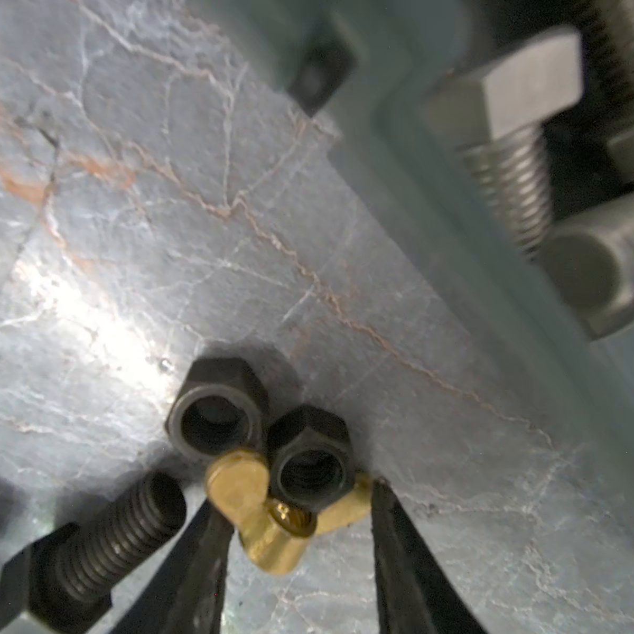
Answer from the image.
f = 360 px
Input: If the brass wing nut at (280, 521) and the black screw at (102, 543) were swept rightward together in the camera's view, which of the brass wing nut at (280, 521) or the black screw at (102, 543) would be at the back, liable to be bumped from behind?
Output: The black screw.
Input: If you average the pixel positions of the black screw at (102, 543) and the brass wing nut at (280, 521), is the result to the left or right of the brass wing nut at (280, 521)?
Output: Left.
